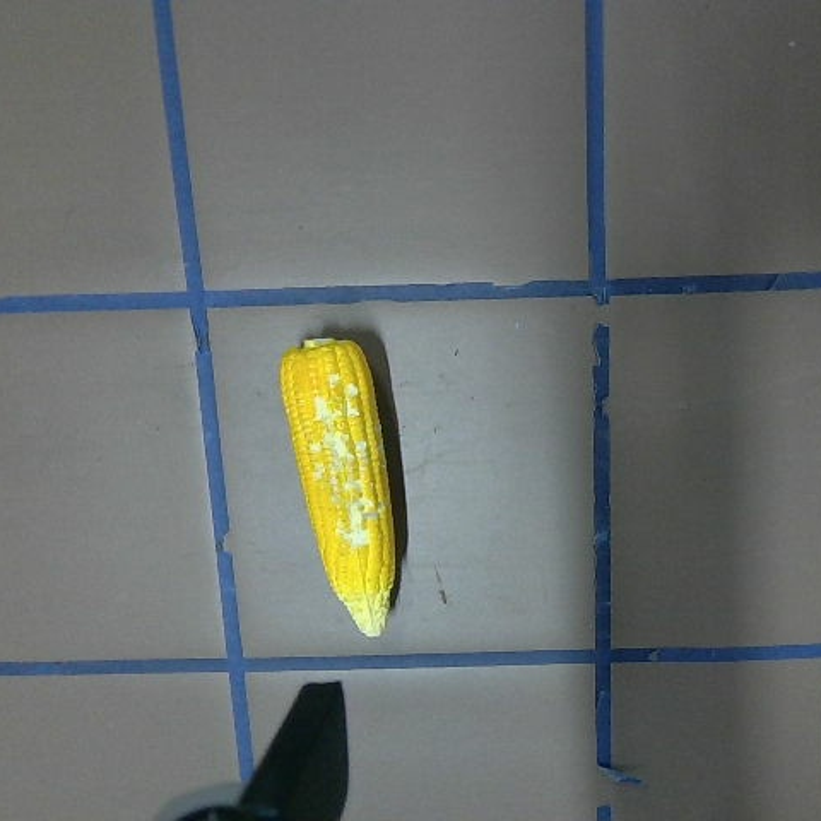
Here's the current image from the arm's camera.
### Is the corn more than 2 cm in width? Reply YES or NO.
YES

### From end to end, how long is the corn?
The maximum extent of the corn is roughly 18.6 cm.

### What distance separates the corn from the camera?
Relative to the camera, the corn sits at a depth of 44.6 cm.

